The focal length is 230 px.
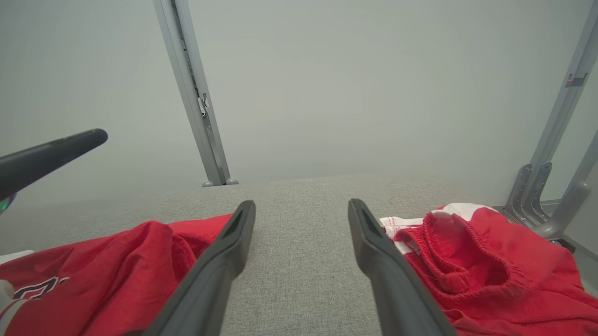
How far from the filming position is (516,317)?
0.528ft

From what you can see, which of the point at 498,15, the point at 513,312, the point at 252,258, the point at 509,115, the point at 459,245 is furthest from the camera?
the point at 509,115

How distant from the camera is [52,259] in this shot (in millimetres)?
227

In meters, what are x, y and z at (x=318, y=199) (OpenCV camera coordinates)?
(0.032, 0.020, 0.372)

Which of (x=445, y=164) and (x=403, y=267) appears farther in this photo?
(x=445, y=164)

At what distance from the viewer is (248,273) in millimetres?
243

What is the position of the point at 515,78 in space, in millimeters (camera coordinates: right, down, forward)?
(585, -293, 595)

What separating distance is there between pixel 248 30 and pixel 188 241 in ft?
1.80

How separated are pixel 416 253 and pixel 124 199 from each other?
1.618ft

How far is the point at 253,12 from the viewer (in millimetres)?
534

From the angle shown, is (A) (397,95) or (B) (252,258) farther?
(A) (397,95)

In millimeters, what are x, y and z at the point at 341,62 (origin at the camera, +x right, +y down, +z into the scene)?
(110, -319, 585)

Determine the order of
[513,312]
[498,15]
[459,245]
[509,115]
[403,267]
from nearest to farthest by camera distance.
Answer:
[403,267]
[513,312]
[459,245]
[498,15]
[509,115]

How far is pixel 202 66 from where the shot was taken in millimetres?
592

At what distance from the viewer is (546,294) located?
16.8 centimetres

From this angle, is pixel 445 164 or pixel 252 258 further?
pixel 445 164

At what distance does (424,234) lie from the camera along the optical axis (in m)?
0.23

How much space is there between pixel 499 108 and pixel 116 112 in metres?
1.08

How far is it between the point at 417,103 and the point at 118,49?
0.79 m

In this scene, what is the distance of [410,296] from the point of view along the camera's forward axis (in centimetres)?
6.1

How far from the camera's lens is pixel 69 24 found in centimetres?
52.1

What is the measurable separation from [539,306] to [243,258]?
225mm

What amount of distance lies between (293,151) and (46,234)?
55.6cm
